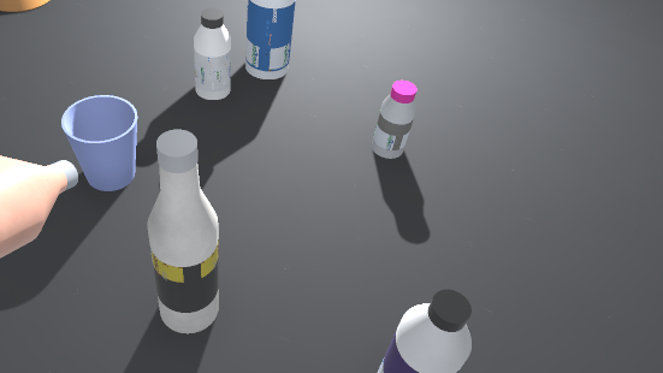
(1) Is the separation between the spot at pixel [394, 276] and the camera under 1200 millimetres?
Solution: Yes
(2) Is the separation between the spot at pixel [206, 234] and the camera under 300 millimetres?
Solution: No
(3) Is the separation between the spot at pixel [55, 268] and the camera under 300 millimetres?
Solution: No
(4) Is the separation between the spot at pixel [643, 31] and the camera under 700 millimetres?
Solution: No
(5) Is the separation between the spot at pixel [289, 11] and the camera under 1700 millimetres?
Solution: Yes
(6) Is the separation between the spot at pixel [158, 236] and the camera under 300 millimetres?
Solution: No
